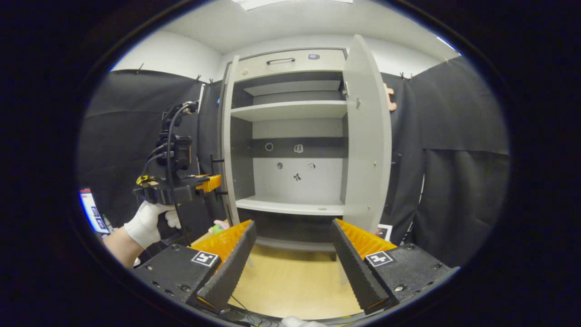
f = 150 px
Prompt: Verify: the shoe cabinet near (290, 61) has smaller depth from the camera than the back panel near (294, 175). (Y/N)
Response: Y

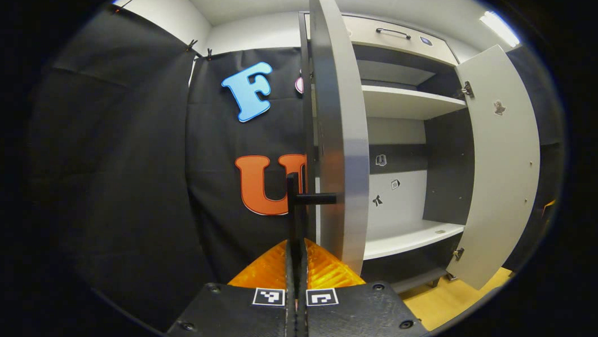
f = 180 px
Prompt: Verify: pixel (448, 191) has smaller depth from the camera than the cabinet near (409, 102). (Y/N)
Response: N

